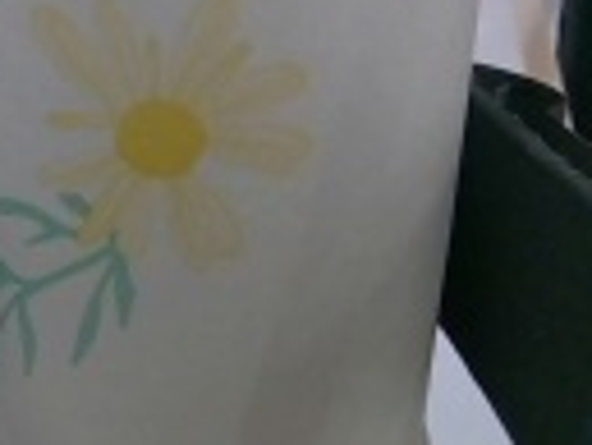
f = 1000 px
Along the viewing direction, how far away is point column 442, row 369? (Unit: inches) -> 9.3 inches
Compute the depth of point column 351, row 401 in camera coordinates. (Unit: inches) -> 3.6 inches
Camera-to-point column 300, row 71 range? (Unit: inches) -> 2.9 inches
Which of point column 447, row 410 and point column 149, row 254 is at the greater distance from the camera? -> point column 447, row 410
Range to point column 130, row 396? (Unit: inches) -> 3.3 inches
